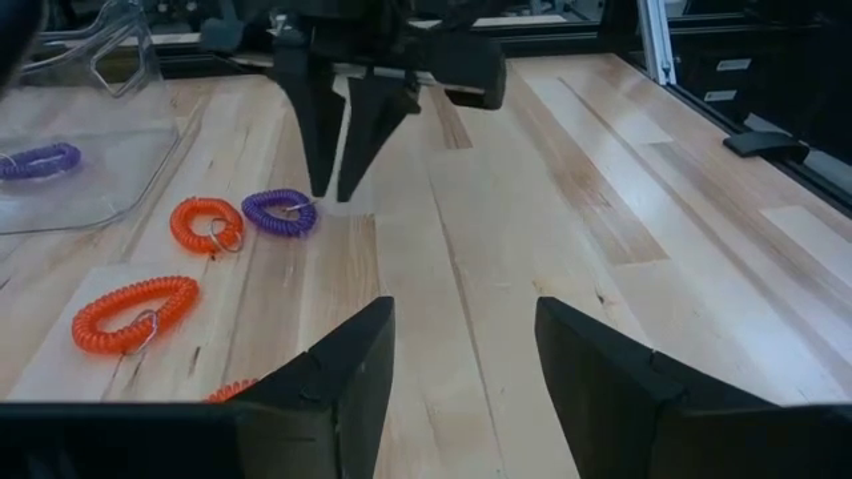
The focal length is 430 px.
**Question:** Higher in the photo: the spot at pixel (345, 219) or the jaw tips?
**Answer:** the spot at pixel (345, 219)

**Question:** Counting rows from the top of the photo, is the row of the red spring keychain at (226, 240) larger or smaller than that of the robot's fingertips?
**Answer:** smaller

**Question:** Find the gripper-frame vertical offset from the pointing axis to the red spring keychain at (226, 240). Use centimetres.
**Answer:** 4 cm down

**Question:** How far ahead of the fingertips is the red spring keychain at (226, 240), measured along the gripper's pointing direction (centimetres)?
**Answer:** roughly 16 cm

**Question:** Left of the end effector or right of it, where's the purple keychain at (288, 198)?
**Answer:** left

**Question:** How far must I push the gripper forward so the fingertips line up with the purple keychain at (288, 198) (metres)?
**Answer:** roughly 0.20 m

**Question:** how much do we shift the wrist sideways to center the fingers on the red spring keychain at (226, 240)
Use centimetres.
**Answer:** 14 cm to the left

